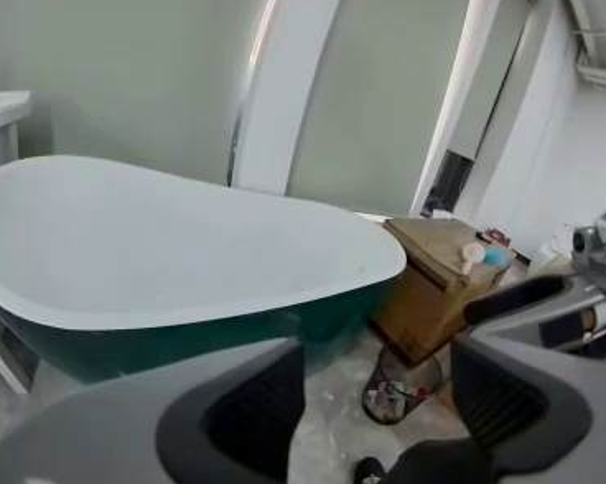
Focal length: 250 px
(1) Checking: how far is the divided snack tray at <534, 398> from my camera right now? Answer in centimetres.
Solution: No divided snack tray in this image.
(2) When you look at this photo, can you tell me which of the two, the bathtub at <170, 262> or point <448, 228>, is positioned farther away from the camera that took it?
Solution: Point <448, 228>.
